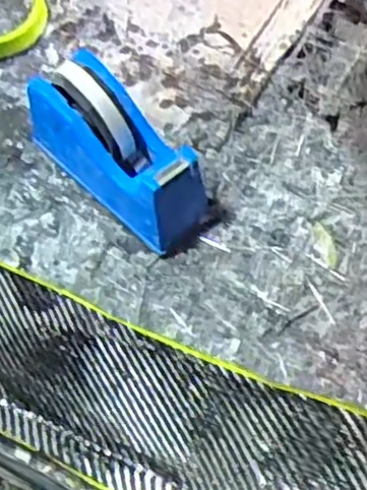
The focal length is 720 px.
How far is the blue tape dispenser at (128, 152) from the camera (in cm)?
56.5
